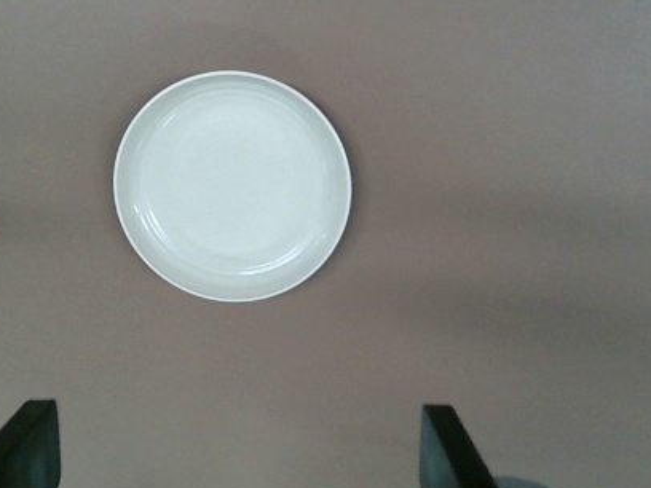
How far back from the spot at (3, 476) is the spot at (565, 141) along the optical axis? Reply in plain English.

The range offset of the spot at (565, 141) beyond the spot at (3, 476) is 15.8 in.

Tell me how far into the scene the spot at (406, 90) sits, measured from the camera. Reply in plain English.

From the viewpoint of this photo, the spot at (406, 90) is 20.0 in away.

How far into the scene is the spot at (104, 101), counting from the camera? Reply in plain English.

The spot at (104, 101) appears at a camera distance of 20.0 in.

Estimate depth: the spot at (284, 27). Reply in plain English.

Measured from the camera, the spot at (284, 27) is 19.3 in away.

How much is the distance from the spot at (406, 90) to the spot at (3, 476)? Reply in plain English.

A string stretched from the spot at (406, 90) to the spot at (3, 476) would measure 17.4 in.

